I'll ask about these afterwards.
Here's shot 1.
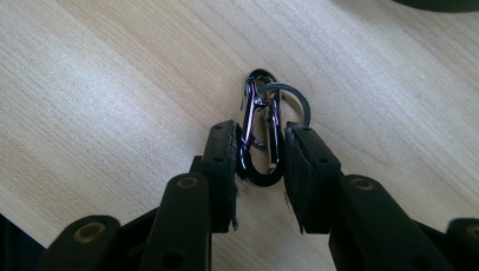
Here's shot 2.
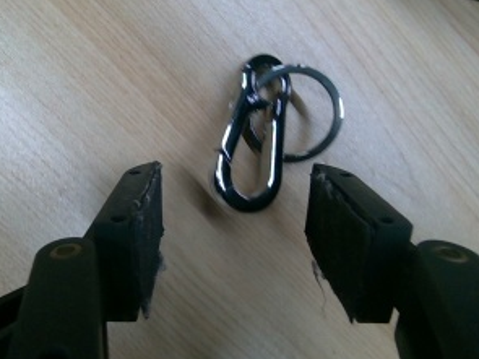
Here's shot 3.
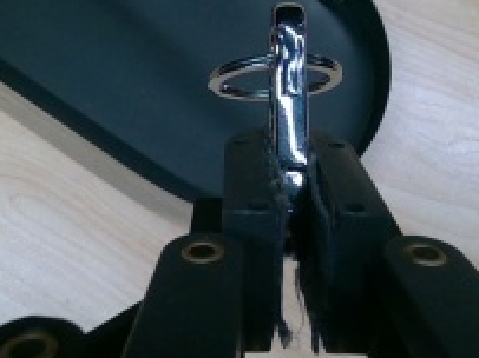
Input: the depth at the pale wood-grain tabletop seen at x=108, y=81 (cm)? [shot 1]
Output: 11.3
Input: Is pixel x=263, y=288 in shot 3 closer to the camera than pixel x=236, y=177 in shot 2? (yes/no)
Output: Yes.
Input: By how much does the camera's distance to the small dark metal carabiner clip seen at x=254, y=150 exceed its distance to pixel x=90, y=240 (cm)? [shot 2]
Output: 4.8
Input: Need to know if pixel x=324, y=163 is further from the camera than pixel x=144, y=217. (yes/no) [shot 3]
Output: No.
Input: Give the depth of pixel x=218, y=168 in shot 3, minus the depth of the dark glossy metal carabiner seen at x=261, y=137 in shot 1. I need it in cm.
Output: 18.5
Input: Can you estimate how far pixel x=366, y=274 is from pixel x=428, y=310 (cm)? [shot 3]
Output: 1.7
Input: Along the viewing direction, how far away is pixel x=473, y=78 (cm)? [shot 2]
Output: 12.9
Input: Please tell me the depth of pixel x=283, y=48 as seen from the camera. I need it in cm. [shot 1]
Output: 11.3
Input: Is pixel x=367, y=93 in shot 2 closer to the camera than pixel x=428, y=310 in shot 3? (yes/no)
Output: No.
